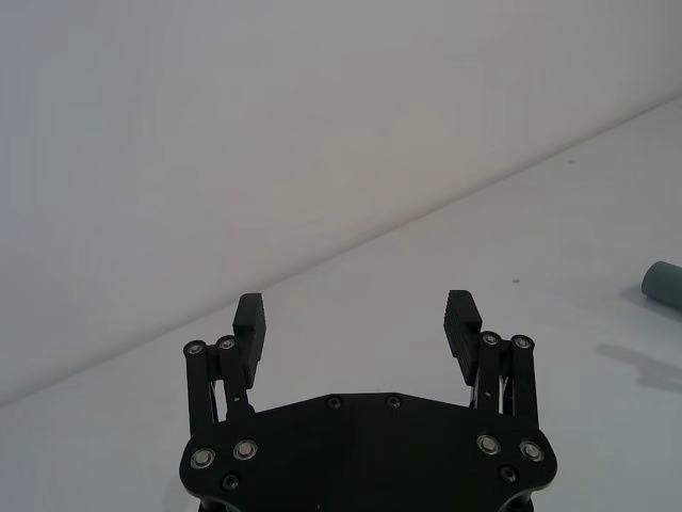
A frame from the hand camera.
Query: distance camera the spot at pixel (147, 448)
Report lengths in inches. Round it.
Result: Approx. 10 in
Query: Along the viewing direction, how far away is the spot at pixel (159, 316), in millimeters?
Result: Approx. 350 mm
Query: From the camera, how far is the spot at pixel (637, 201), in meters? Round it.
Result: Approx. 0.41 m
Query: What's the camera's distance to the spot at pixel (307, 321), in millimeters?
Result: Approx. 337 mm
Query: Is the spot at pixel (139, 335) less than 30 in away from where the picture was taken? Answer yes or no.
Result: Yes
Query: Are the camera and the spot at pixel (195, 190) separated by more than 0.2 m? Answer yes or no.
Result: Yes
